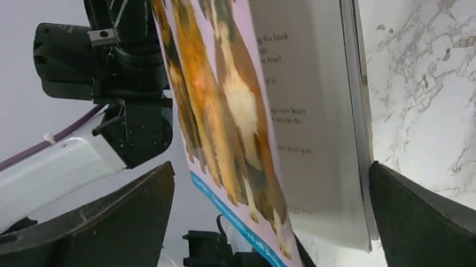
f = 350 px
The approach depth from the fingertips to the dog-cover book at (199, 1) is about 48 millimetres.
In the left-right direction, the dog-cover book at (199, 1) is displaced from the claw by 28 millimetres to the left.
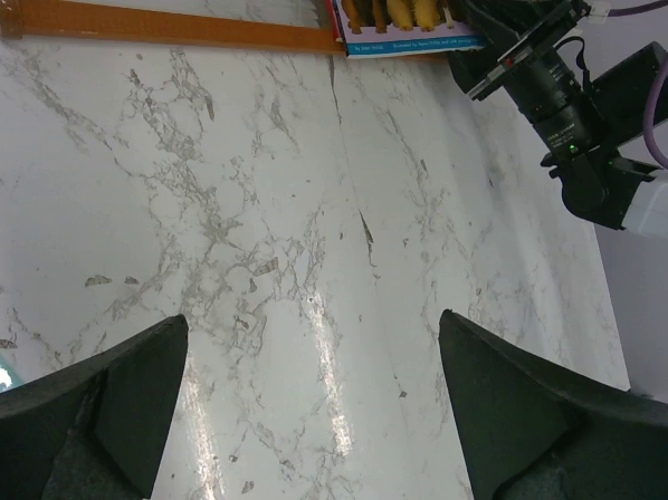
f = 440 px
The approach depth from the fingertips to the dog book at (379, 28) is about 364 millimetres.
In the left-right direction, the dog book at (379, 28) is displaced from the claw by 62 millimetres to the right.
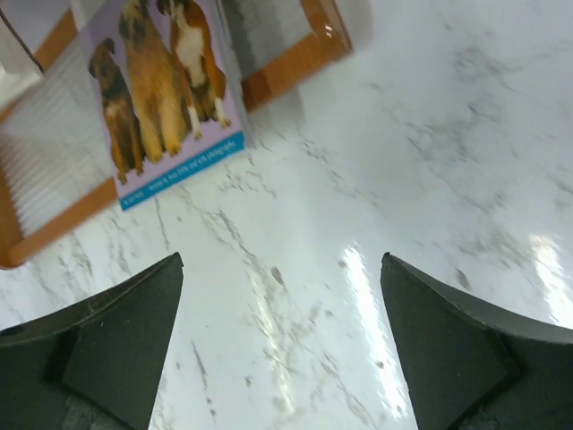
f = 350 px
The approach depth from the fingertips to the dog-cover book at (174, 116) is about 130 millimetres.
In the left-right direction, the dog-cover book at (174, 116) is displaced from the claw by 74 millimetres to the left.
